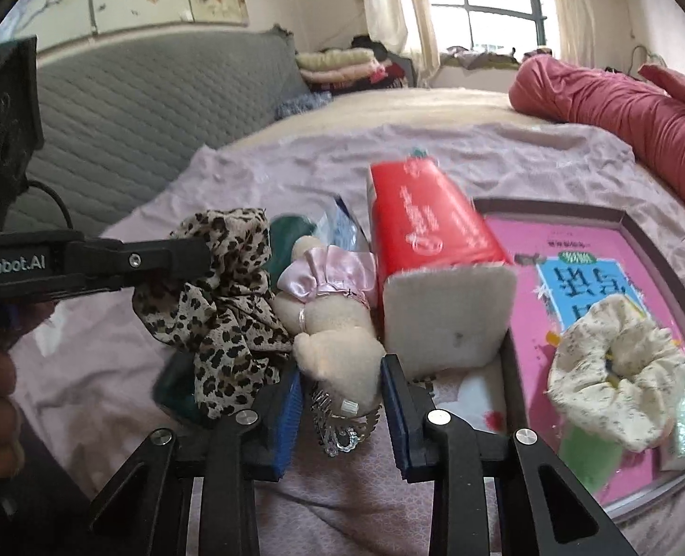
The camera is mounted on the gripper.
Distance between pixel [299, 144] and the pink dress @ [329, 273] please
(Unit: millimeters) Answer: 583 millimetres
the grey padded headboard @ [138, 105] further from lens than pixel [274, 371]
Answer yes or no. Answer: Yes
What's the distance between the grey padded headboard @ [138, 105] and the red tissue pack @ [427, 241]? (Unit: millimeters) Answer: 896 millimetres
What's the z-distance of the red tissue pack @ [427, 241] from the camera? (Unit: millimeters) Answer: 147 millimetres
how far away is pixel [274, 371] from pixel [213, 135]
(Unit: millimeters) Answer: 1022 millimetres
